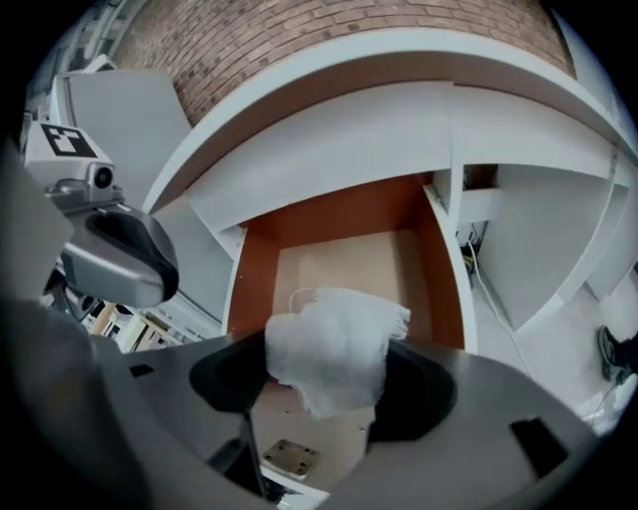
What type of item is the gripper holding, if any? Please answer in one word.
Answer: Plastic
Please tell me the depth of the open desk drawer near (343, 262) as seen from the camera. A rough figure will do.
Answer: approx. 27 cm
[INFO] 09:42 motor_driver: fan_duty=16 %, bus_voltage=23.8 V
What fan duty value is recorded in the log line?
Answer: The recorded fan duty is 16 %.
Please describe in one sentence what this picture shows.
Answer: A robotic gripper with black fingertips holds a crumpled, translucent white material above an open drawer with a reddish-brown interior, with white furniture and a brick-patterned surface nearby.
